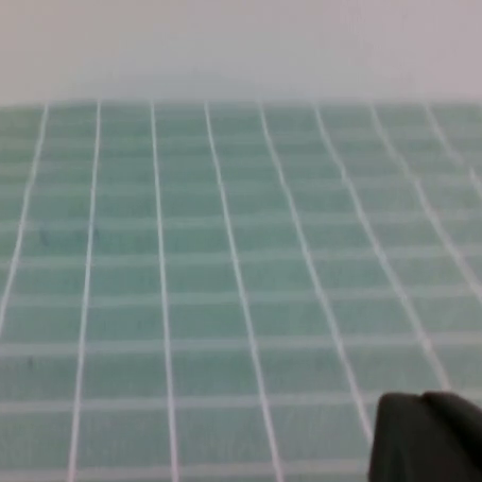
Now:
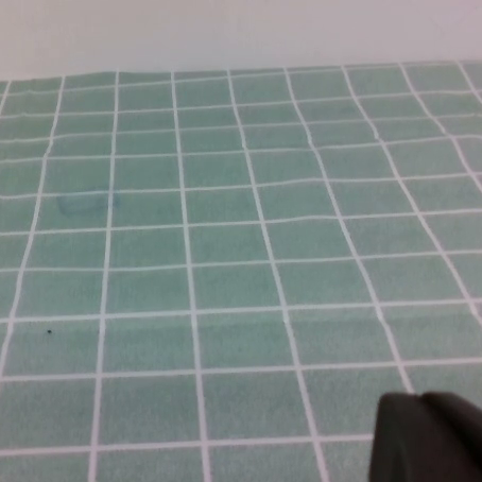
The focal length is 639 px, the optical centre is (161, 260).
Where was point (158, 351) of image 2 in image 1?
[134, 382]
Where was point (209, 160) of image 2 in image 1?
[186, 195]
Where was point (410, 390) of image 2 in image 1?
[366, 422]
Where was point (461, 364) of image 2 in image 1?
hidden
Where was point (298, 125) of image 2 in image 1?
[271, 162]
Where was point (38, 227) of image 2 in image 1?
[20, 258]
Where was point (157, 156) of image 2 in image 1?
[136, 189]
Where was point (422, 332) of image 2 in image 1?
[378, 368]
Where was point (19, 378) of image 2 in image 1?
[1, 406]
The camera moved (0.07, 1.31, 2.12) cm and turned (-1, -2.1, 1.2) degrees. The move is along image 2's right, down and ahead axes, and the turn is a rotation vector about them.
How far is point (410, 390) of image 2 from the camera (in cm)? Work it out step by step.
Match in image 1: (366, 422)
Lens distortion: small
Corrected for the turn = (366, 422) rotated by (1, 2.1, -1.2) degrees = (394, 408)
Parallax in y = 408 − 390 = 18 px
Pixels from centre = 408 − 260 = 148 px
Depth = (focal length × move down − pixels from centre × move ahead) ÷ parallax = (639 × 1.31 − 148 × 2.12) ÷ 18 = (837.09 − 313.76) ÷ 18 = 523.33 ÷ 18 = 29.1 cm
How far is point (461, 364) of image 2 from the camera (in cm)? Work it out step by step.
Match in image 1: hidden, so can't triangulate
Depth ≈ 31.1 cm
